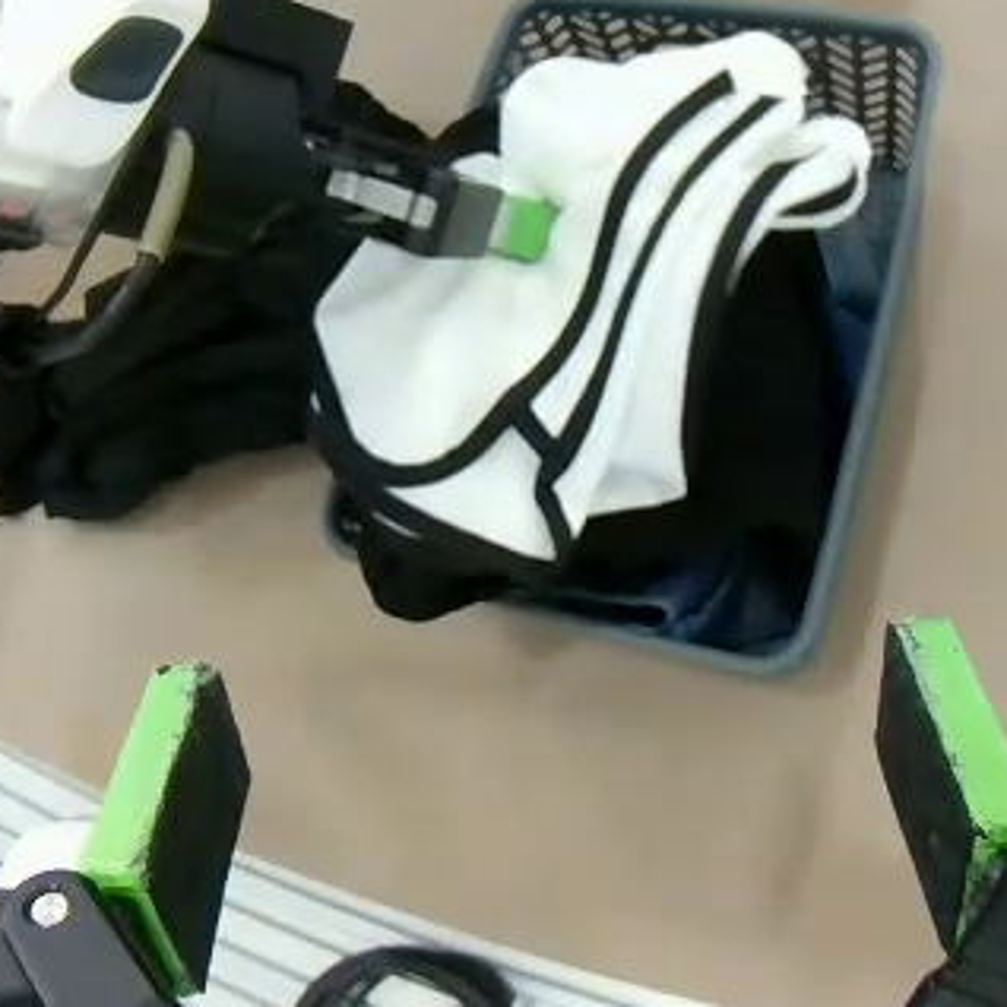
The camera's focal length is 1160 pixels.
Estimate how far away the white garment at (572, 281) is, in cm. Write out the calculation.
Physical span ≈ 22.2 cm
Edge pixels: (421, 532), (718, 41)
Span in pixels = √((718 - 421)² + (532 - 41)²) = 574 px
Distance from the camera = focal length · physical span / span in pixels = 1160 · 22.2 / 574 = 44.9 cm
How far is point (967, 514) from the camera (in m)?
0.550
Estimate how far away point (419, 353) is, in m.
0.442
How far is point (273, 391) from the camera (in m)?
0.635
